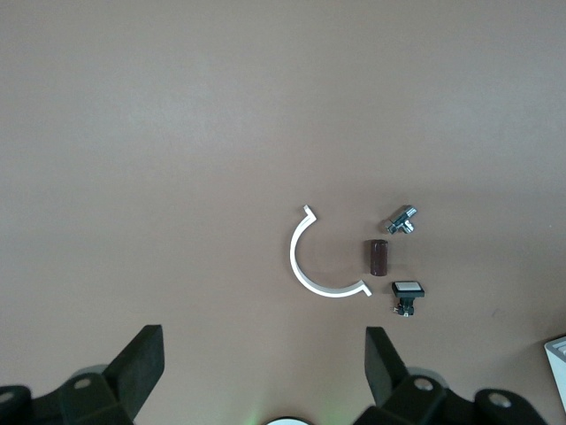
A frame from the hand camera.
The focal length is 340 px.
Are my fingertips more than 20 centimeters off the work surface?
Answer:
Yes
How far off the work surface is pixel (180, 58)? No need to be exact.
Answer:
About 0 centimeters
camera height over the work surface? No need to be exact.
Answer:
About 61 centimeters
